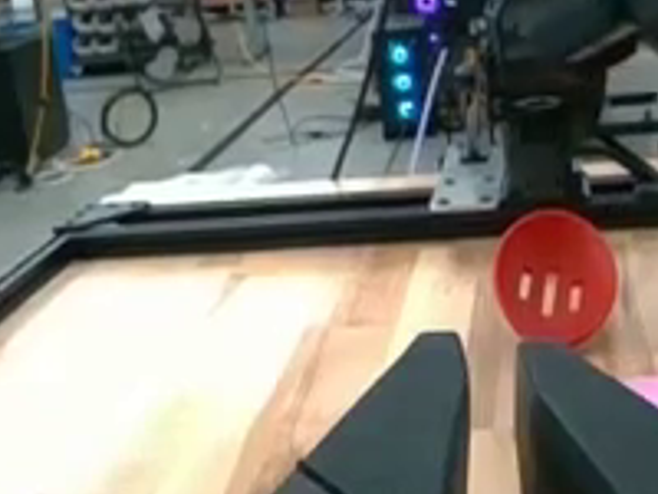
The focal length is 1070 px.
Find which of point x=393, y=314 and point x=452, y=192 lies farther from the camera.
point x=452, y=192
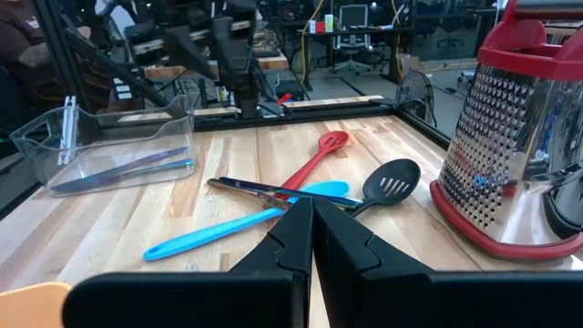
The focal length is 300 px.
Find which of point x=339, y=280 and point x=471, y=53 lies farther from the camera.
point x=471, y=53
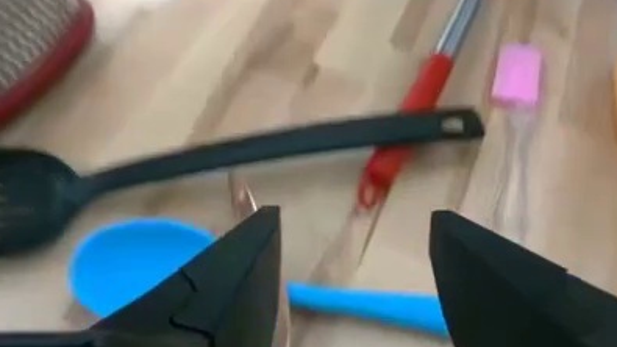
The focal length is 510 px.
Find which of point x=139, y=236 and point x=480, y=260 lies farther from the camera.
point x=139, y=236
